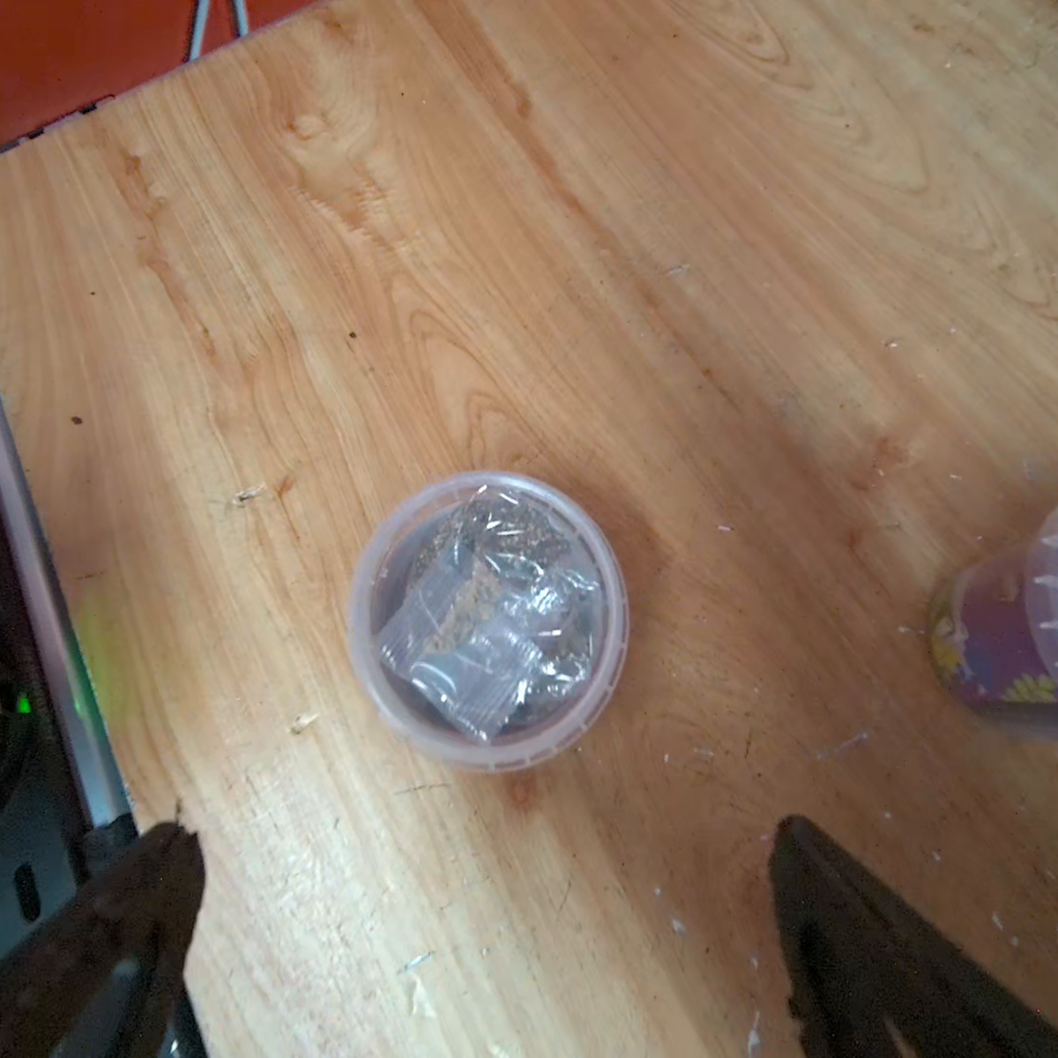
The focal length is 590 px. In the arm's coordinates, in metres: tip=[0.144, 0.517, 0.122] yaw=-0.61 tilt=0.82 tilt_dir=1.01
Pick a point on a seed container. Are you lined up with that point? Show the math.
Seed container: pixel (487, 621)
Where the gripper would land if lowered straight down: (498, 802)
Error right in the image ≈ 0.000 m
Error up in the image ≈ 0.042 m
Image right, in the arm's axes = (cos(yaw), sin(yaw)) = (cos(-0.61), sin(-0.61)) = (0.820, -0.573)
Image up, in the arm's axes = (-sin(yaw), cos(yaw)) = (0.573, 0.820)
Move = error right · image right + error up · image up = 0.000 · (0.820, -0.573) + 0.042 · (0.573, 0.820) = (0.024, 0.034) m
Target = tip + move = (0.144, 0.517) + (0.024, 0.034) = (0.168, 0.551) m
Distance to move = √(0.024² + 0.034²) = 0.042 m
Lined up (within 0.02 m)? 0.042 ≥ 0.02, so no
